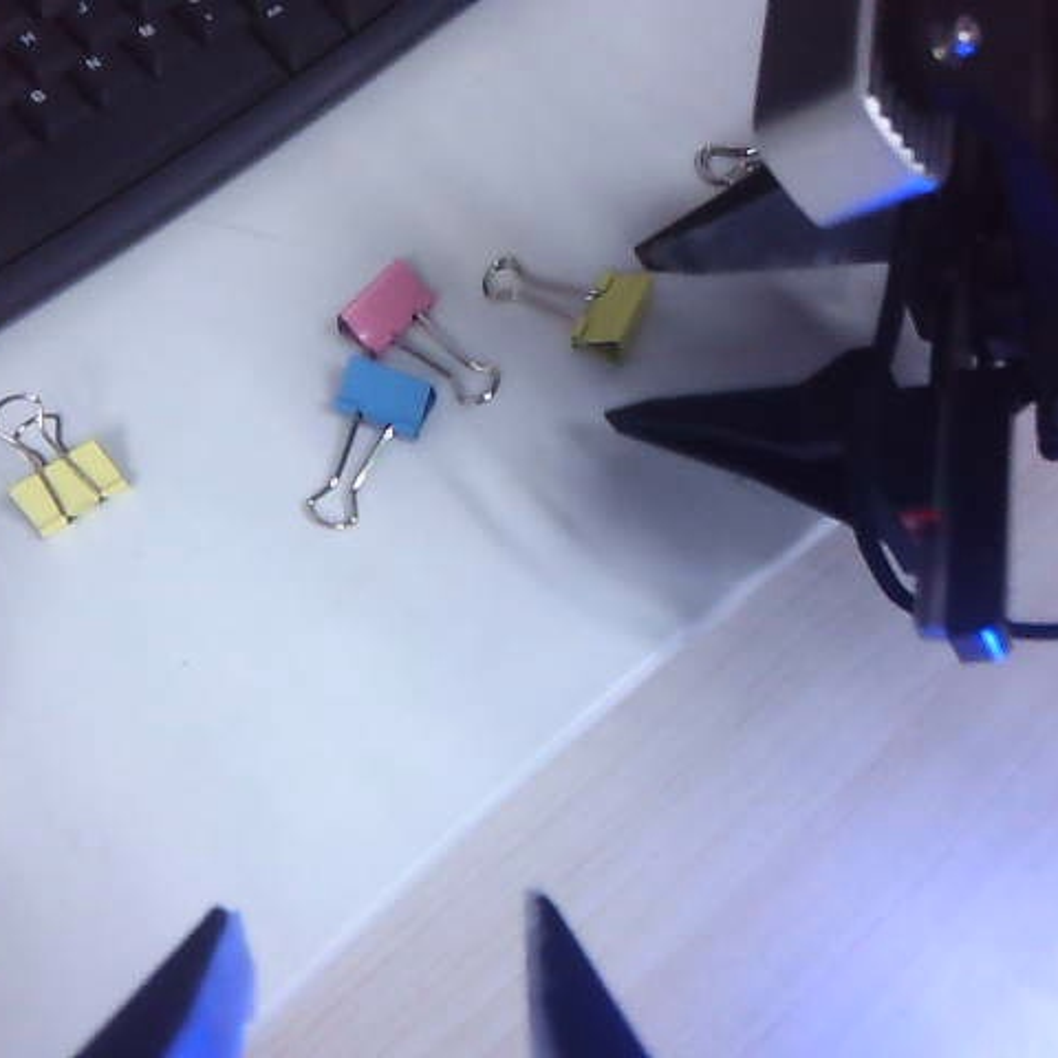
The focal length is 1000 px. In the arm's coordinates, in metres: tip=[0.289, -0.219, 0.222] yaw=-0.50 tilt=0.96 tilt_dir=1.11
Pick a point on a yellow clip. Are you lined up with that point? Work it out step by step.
Yellow clip: pixel (609, 311)
Spot straight below the gripper: (478, 993)
Offset right in the picture: about 0.036 m
Offset up in the picture: about 0.179 m
Picture right, in the arm's axes = (cos(yaw), sin(yaw)) = (cos(-0.50), sin(-0.50)) = (0.878, -0.479)
Picture up, in the arm's axes = (-sin(yaw), cos(yaw)) = (0.479, 0.878)
Move = offset right * picture right + offset up * picture up = 0.036 * (0.878, -0.479) + 0.179 * (0.479, 0.878) = (0.117, 0.140) m
Goal = tip + move = (0.289, -0.219) + (0.117, 0.140) = (0.406, -0.079) m
Length of the move = sqrt(0.117^2 + 0.140^2) = 0.182 m
Lined up (within 0.02 m)? 0.182 >= 0.02, so no
